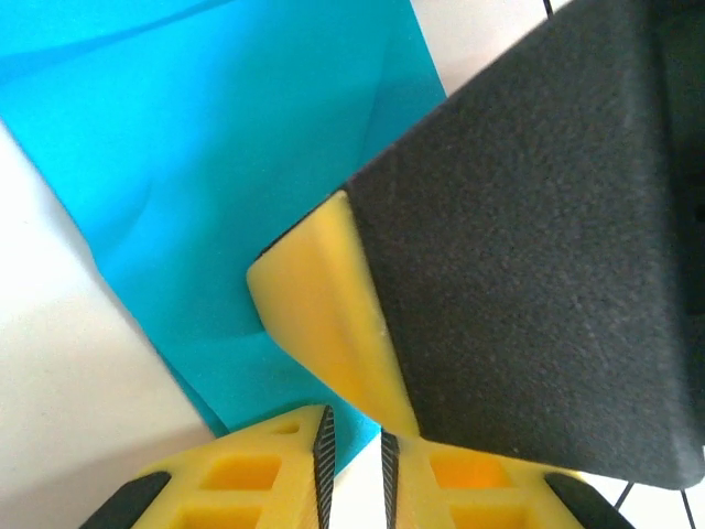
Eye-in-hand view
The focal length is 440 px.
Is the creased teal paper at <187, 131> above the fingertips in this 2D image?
yes

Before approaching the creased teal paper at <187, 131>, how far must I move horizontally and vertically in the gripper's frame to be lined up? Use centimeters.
3 centimeters left, 6 centimeters up

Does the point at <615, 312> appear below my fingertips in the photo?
no

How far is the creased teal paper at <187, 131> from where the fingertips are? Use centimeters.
7 centimeters

